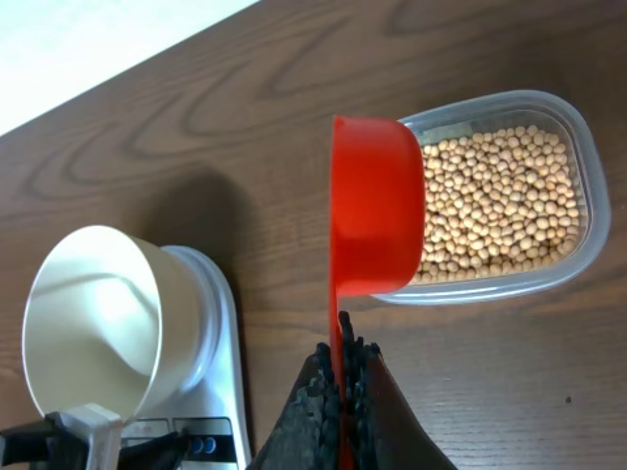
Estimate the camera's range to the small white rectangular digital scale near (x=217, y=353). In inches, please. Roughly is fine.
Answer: The camera is 15 inches from the small white rectangular digital scale near (x=217, y=353).
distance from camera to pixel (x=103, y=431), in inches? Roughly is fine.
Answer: It's 11 inches away.
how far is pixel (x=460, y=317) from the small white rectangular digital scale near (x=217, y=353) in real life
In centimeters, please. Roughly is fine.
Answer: Somewhere around 21 centimeters.
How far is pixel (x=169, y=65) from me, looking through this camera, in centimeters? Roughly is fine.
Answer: Somewhere near 49 centimeters.
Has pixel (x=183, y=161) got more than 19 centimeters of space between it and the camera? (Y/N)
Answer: Y
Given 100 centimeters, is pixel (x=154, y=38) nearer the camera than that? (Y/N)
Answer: Y
